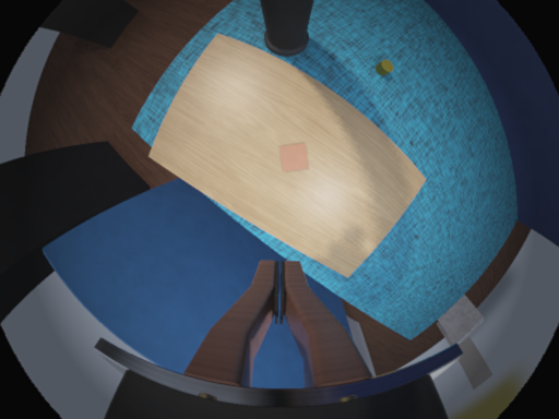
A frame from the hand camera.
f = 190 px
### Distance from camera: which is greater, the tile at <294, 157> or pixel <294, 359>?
Pixel <294, 359>.

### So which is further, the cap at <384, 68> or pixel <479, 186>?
Pixel <479, 186>.

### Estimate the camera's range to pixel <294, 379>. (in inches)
19 inches.

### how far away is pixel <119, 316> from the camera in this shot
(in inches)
11 inches.

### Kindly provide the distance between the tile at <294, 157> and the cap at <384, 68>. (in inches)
11 inches.

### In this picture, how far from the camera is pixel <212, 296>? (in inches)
22 inches.

